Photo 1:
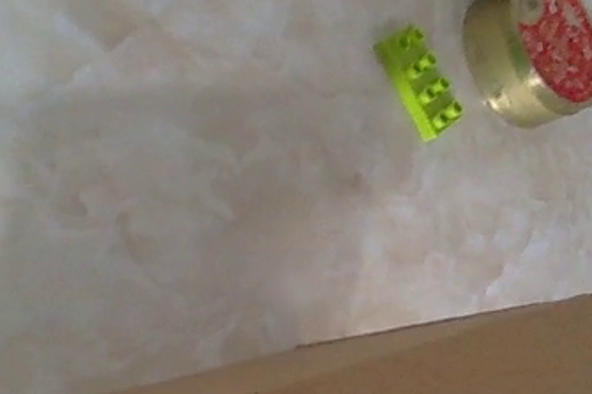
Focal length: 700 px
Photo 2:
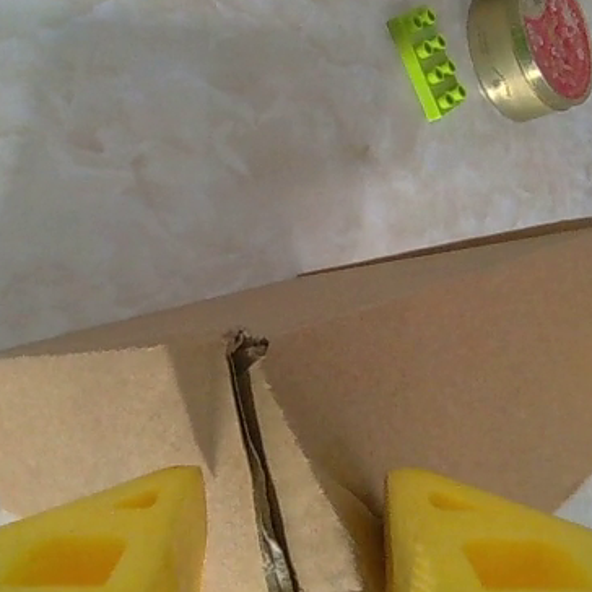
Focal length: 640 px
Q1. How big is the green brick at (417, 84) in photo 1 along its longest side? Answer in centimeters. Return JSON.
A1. {"estimate_cm": 6.2}

